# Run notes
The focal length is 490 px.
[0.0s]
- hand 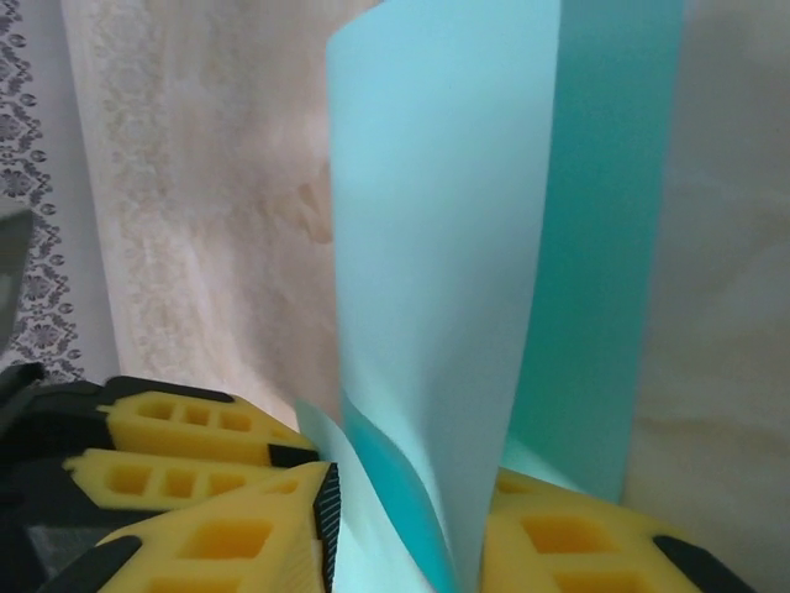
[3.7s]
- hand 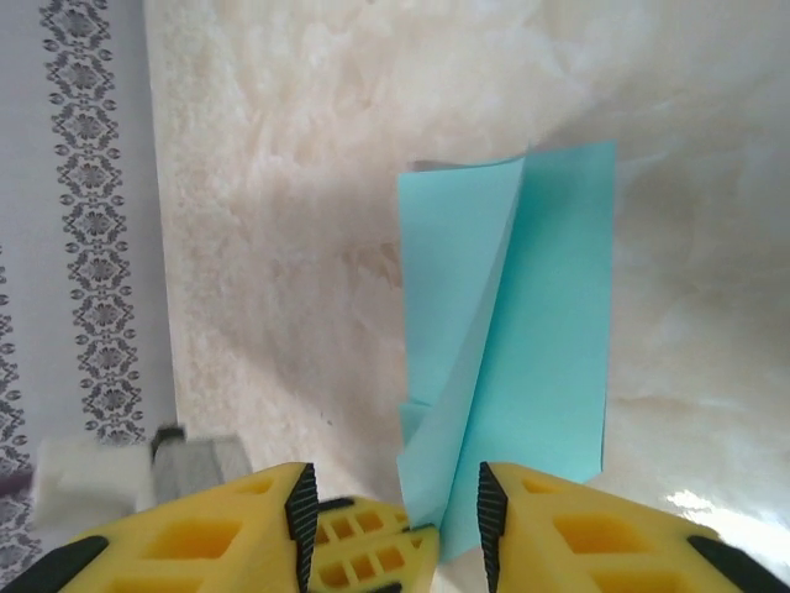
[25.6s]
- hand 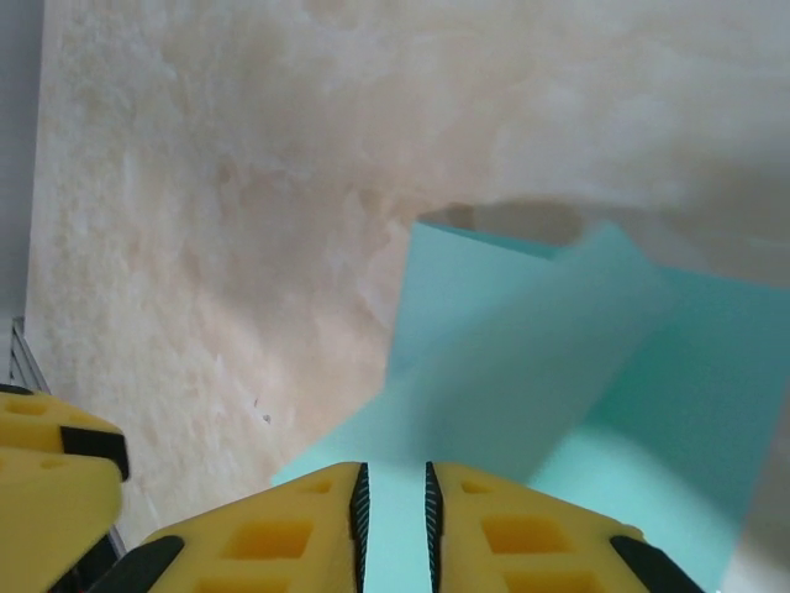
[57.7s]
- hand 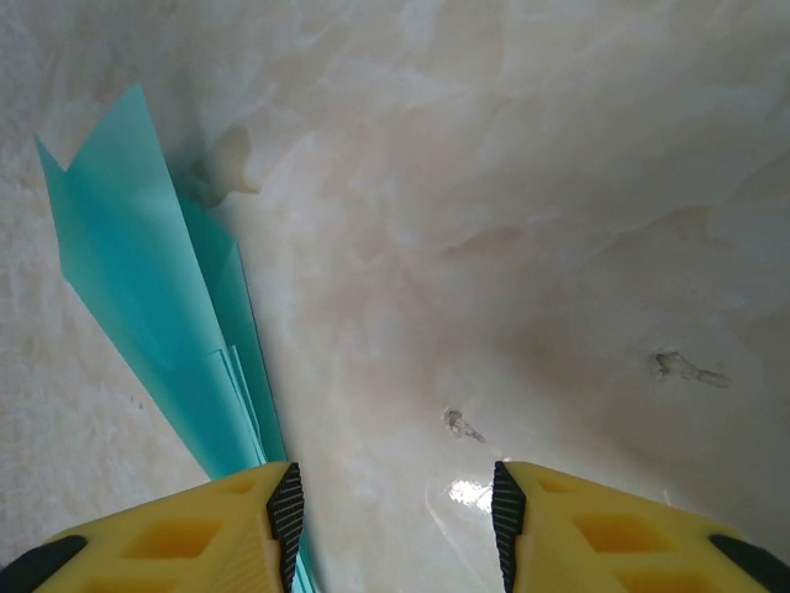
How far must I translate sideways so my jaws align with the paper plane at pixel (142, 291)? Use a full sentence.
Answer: To be in line with the paper plane at pixel (142, 291), the fingertips should slide 0.09 m to the left.
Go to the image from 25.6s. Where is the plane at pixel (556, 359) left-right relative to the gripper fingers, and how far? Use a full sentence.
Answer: The left-right offset of the plane at pixel (556, 359) with respect to the end effector is 0.04 m to the right.
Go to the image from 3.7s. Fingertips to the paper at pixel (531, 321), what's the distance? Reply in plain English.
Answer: Distance from the fingertips to the paper at pixel (531, 321): 0.09 m.
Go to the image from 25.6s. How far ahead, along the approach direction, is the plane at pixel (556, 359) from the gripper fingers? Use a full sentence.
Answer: Projected onto the approach axis, the distance from the fingertips to the plane at pixel (556, 359) comes to 0.03 m.
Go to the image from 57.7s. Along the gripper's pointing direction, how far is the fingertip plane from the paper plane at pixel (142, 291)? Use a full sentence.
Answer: The paper plane at pixel (142, 291) lies ahead of the gripper tips, along the gripper axis, by 0.10 m.
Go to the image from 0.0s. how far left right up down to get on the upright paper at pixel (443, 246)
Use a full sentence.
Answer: For the TCP to aim directly at the upright paper at pixel (443, 246), the required in-plane correction is 0.01 m to the right and 0.04 m up.
